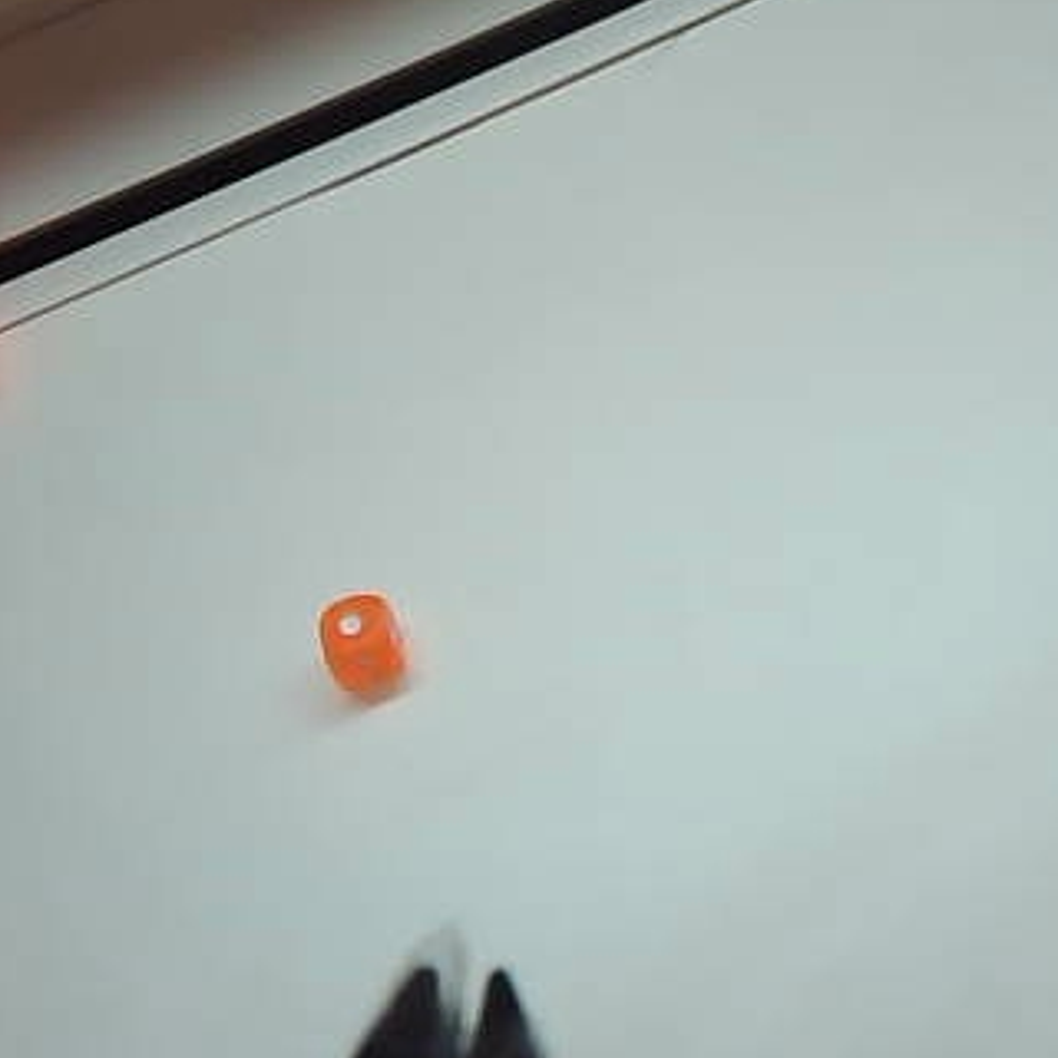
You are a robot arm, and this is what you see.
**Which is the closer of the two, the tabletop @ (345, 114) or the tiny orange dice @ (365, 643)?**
The tiny orange dice is closer to the camera.

